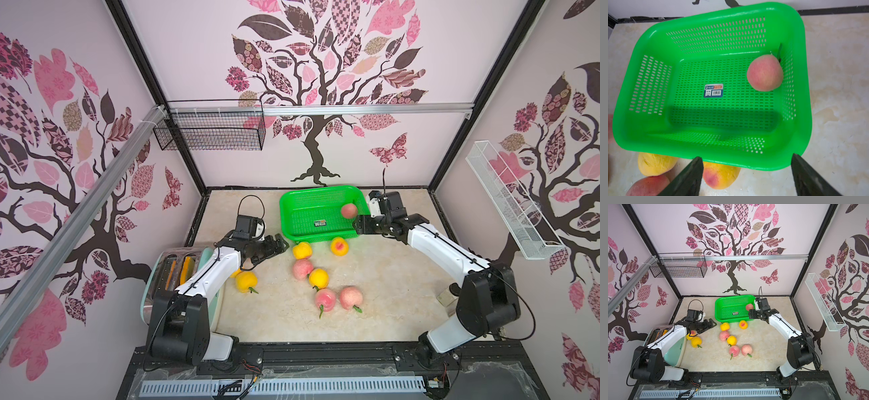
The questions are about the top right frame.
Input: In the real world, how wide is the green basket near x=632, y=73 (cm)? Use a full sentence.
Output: The width across the green basket near x=632, y=73 works out to 26.6 centimeters.
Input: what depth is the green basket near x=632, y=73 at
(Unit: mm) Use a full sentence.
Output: Along the camera's viewing axis, the green basket near x=632, y=73 is 261 millimeters out.
